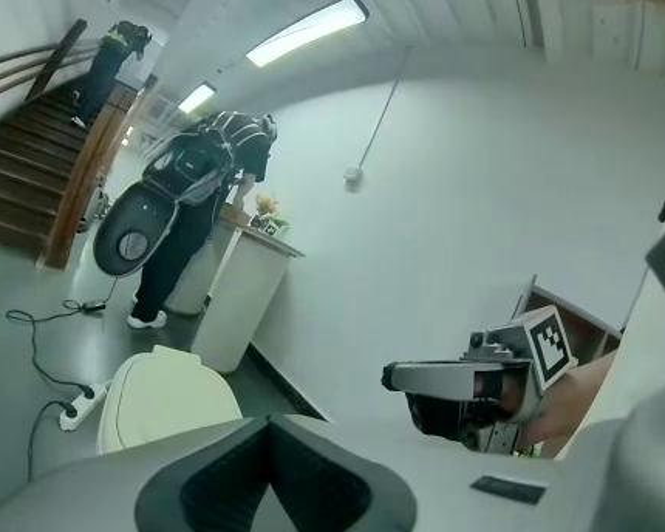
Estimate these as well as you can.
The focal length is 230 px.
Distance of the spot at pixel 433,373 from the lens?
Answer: 7.4 in.
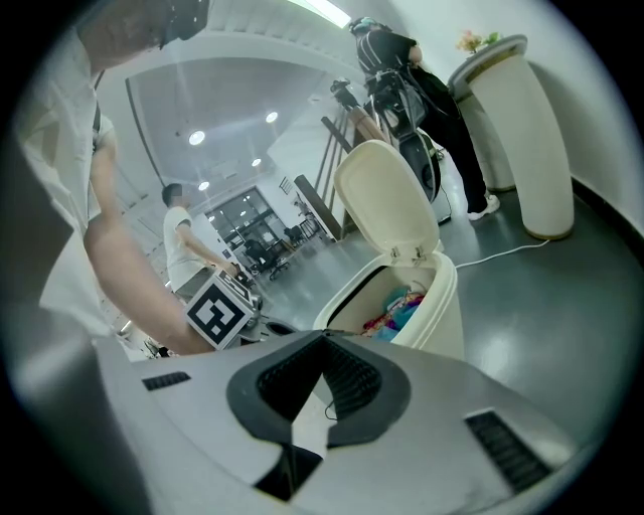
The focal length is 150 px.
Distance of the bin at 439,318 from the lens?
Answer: 7.0 in.
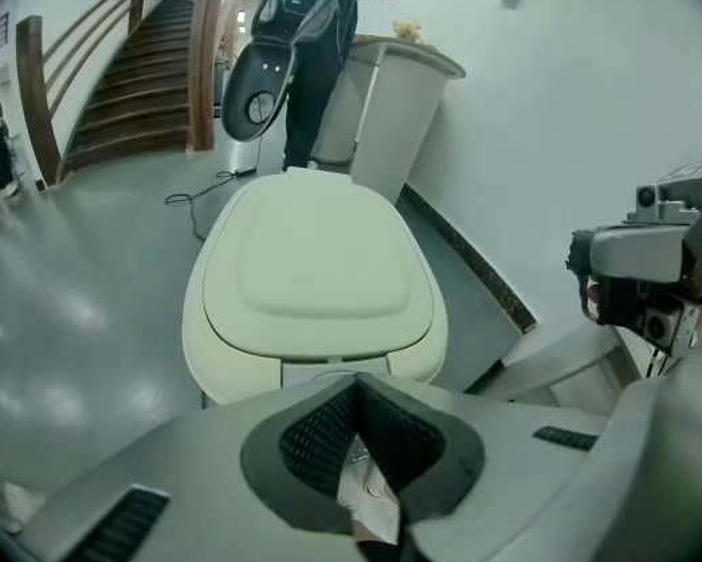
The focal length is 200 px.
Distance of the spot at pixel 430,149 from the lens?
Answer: 41.0 in.
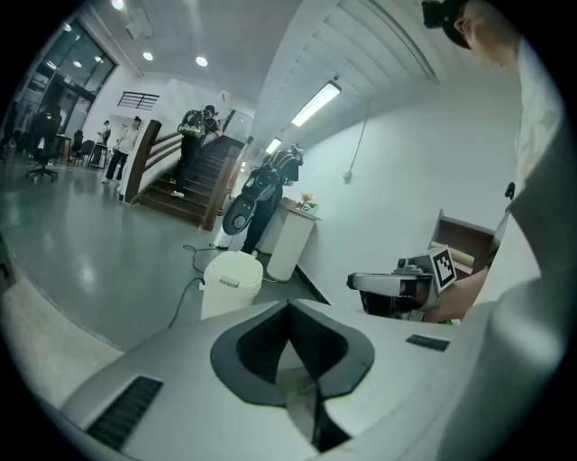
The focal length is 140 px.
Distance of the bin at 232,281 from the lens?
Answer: 18.0 in.
